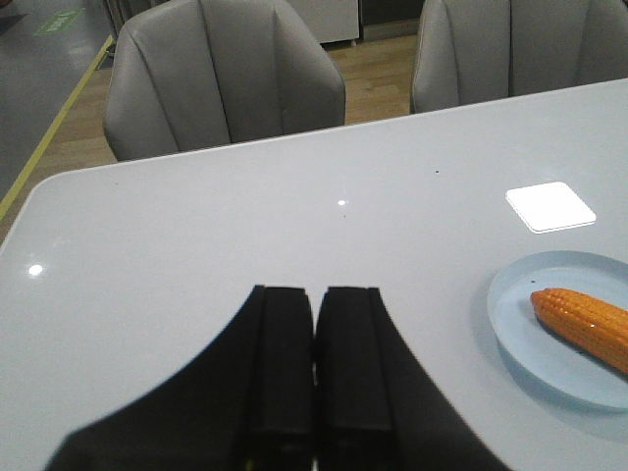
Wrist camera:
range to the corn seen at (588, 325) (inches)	17
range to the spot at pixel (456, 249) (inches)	23
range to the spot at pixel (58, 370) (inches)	20
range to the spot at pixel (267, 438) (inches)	3
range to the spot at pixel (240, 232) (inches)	25
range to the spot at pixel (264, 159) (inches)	31
